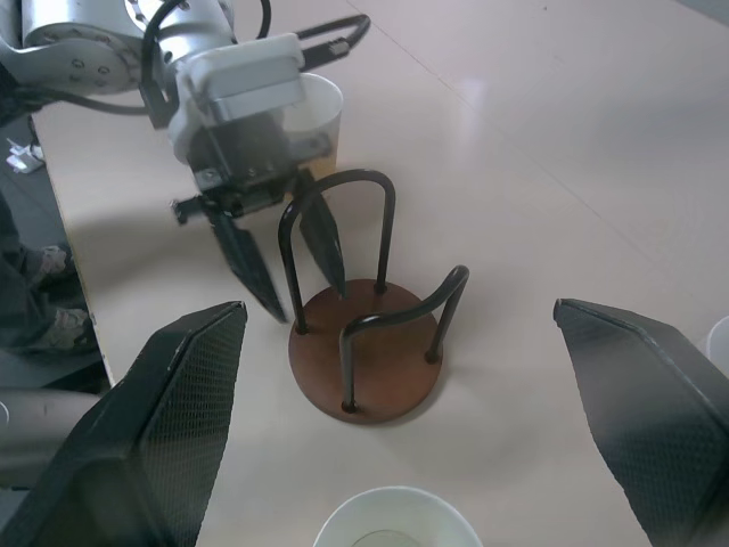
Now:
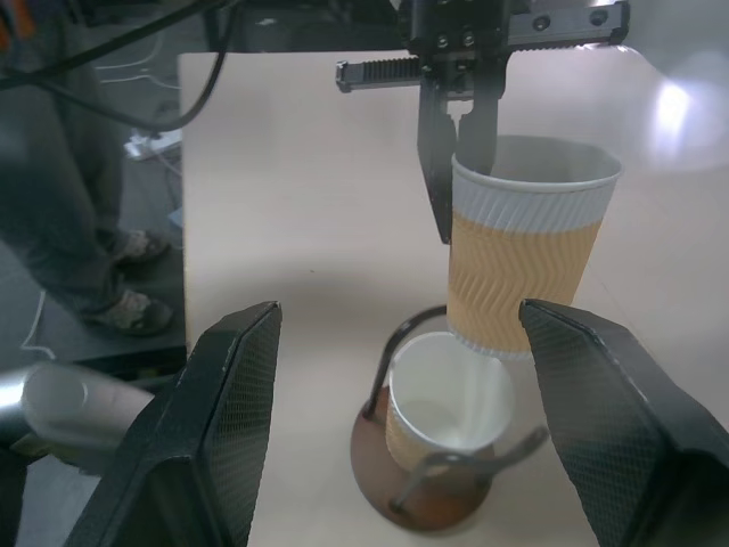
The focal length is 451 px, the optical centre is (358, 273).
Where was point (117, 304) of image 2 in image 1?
[52, 326]
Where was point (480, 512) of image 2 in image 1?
[436, 385]
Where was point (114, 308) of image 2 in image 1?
[49, 331]
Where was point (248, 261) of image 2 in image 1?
[137, 217]
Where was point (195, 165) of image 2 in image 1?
[51, 136]
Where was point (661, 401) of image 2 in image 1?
on the gripper
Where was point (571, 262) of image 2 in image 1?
moved
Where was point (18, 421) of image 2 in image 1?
out of view
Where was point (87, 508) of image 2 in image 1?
on the gripper
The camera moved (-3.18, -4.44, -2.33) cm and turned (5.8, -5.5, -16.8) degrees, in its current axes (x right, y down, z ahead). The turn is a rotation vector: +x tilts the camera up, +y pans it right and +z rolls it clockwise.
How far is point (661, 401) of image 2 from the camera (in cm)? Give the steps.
In image 1: it moves with the camera, so can't triangulate
Depth by eye ≈ 6.4 cm
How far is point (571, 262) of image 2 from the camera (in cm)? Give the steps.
In image 1: it moved, so can't triangulate
Depth by eye ≈ 18.6 cm
